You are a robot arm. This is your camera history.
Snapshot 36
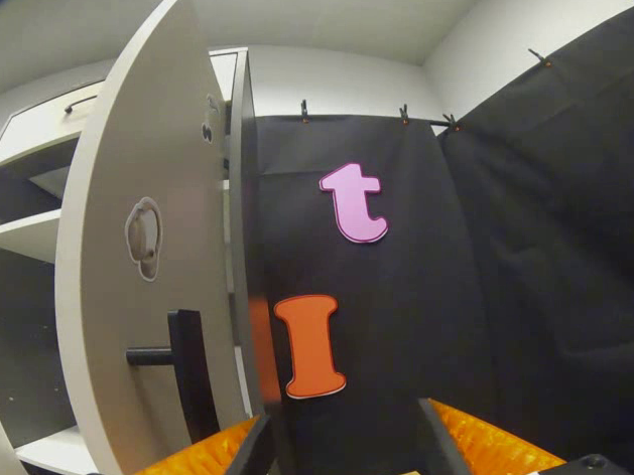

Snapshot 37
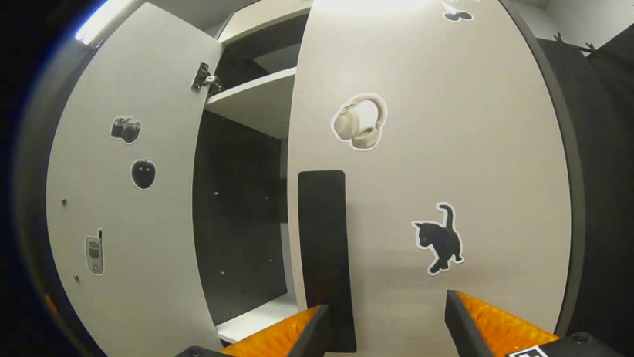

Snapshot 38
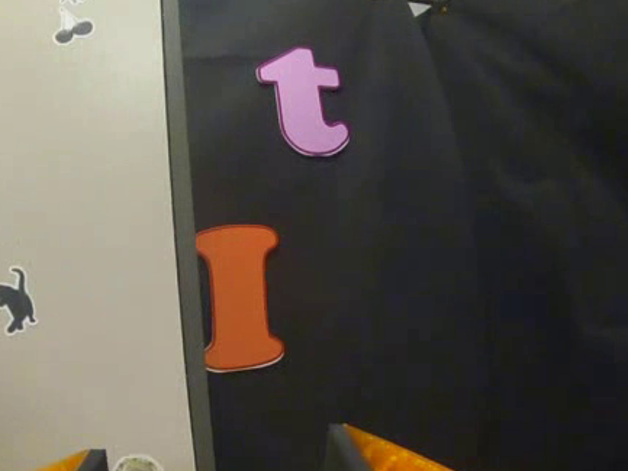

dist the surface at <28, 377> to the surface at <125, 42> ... 35.1 cm
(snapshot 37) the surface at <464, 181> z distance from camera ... 17.3 cm
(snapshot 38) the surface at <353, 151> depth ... 101.3 cm
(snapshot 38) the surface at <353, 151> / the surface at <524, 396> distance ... 72.1 cm
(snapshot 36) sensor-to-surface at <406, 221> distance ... 98.2 cm
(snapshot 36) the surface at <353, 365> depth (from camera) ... 83.5 cm
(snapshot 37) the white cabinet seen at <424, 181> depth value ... 18.5 cm
